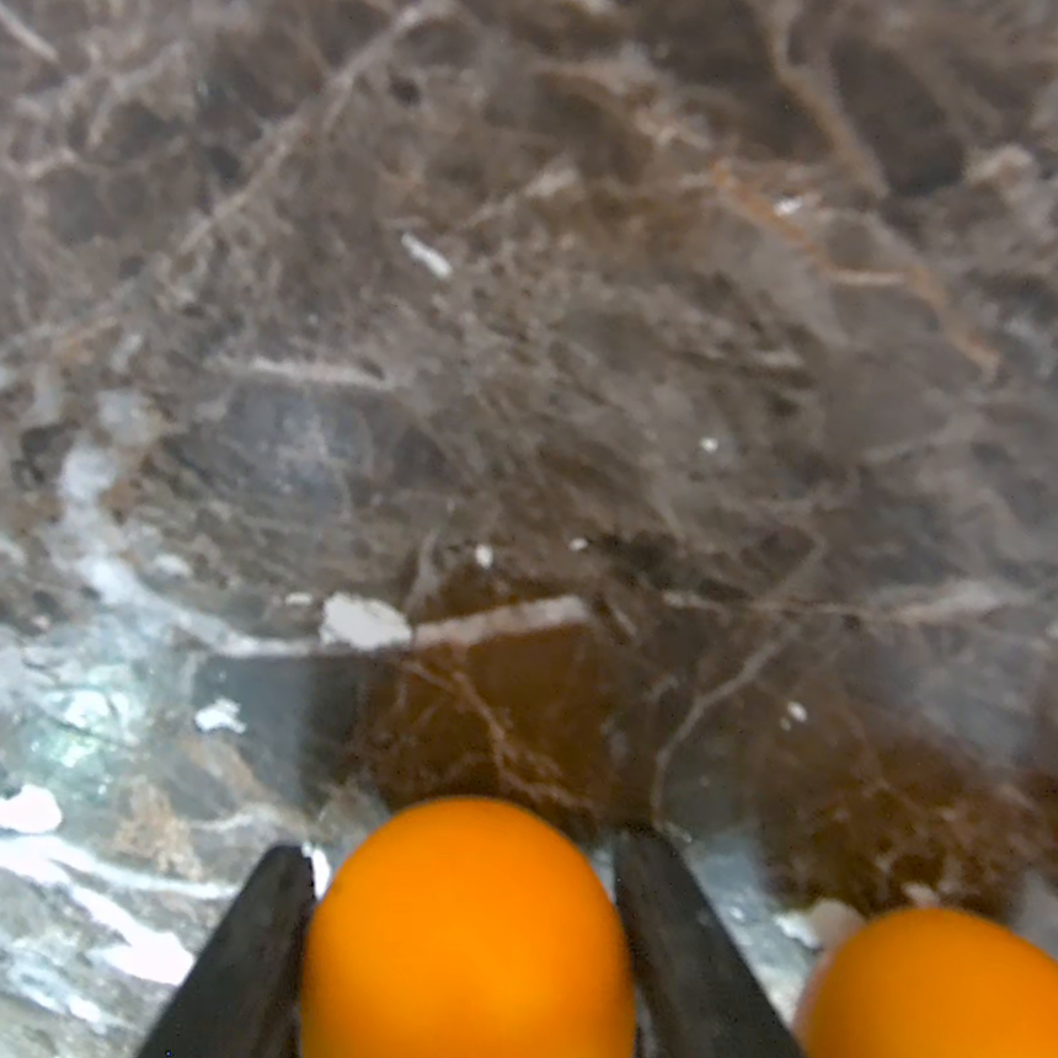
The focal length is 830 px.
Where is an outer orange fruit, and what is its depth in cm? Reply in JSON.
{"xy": [466, 995], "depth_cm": 7.3}
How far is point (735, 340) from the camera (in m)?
0.072
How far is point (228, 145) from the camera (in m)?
0.072
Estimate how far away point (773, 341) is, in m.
0.071
